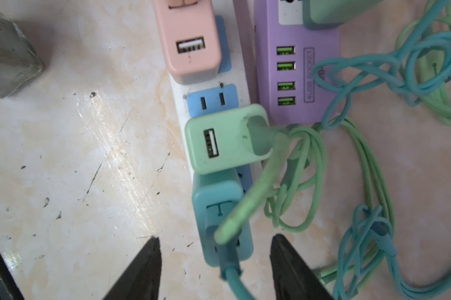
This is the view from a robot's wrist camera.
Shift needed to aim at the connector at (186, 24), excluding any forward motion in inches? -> 0.4 inches left, 3.2 inches up
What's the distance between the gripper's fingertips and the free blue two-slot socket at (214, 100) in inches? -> 3.2 inches
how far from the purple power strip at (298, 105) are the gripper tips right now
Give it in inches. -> 3.9 inches
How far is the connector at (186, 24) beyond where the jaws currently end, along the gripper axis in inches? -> 1.6 inches
